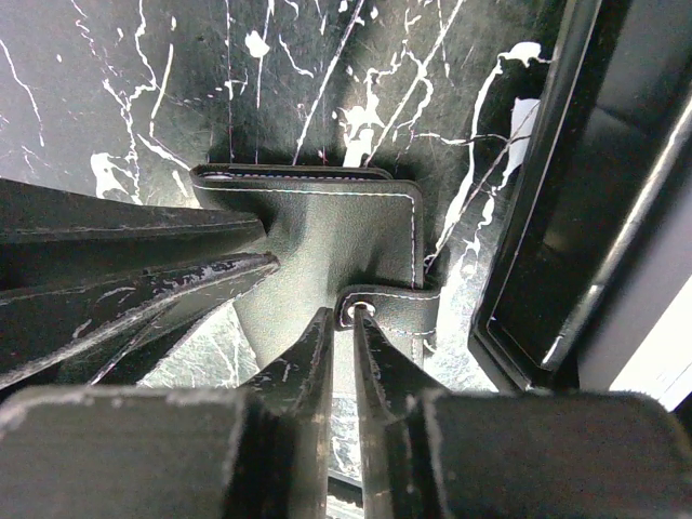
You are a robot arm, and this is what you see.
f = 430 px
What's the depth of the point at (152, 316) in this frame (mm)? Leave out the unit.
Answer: 113
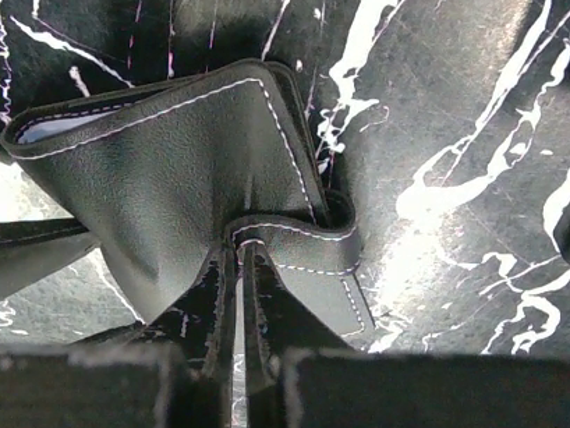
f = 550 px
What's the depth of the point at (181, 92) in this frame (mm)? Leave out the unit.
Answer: 122
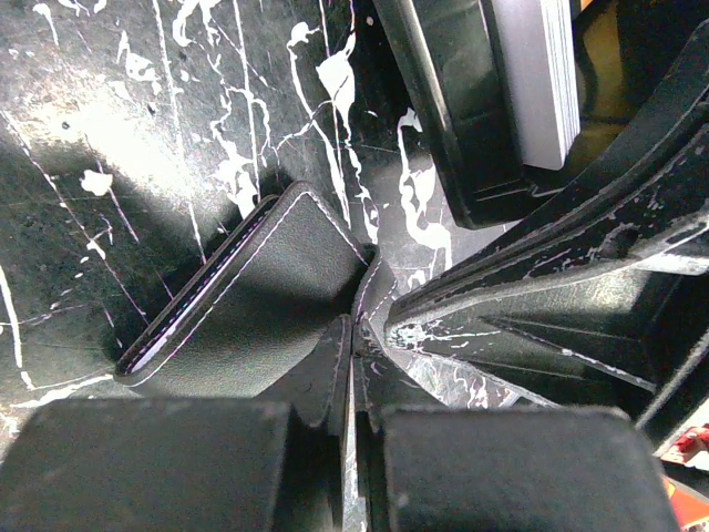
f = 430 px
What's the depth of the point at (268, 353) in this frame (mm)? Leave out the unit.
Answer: 137
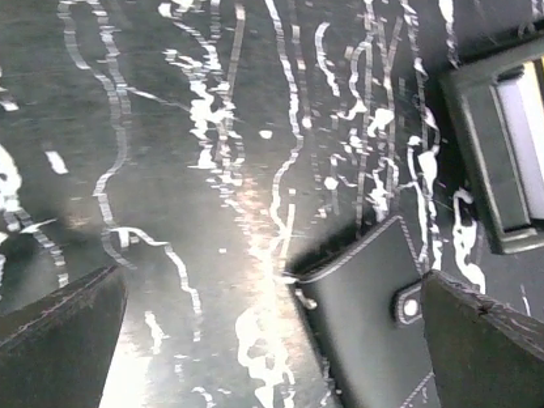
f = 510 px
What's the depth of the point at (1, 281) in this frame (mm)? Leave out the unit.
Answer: 199
